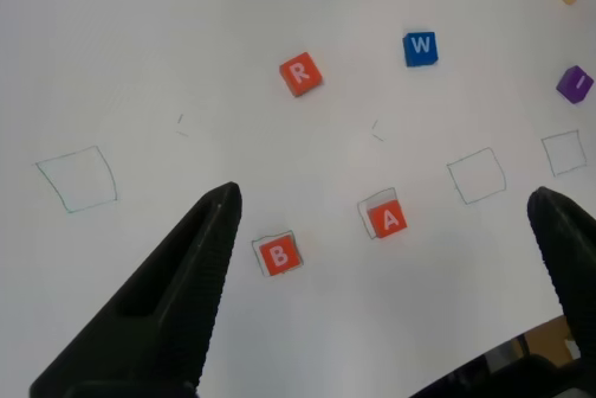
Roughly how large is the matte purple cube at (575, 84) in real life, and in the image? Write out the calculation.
True size ≈ 3.4 cm
Endpoints: (564, 75), (586, 94)
Size in the image = sqrt((586 - 564)^2 + (94 - 75)^2) = 29 px
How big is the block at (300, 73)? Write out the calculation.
True size ≈ 3.1 cm
Endpoints: (292, 59), (309, 89)
Size in the image = sqrt((309 - 292)^2 + (89 - 59)^2) = 34 px
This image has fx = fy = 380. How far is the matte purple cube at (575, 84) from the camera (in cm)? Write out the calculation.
Depth = focal length * true size / size in the image = 380 * 3.4 / 29 = 44.6 cm
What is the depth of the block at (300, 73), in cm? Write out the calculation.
Depth = focal length * true size / size in the image = 380 * 3.1 / 34 = 34.6 cm
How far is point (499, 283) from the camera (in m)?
0.42
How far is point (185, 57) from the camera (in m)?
0.35
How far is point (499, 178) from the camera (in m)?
0.42
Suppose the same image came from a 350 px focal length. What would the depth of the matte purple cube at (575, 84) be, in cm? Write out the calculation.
Depth = focal length * true size / size in the image = 350 * 3.4 / 29 = 41.0 cm
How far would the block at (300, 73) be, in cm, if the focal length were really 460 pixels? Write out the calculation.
Depth = focal length * true size / size in the image = 460 * 3.1 / 34 = 41.9 cm
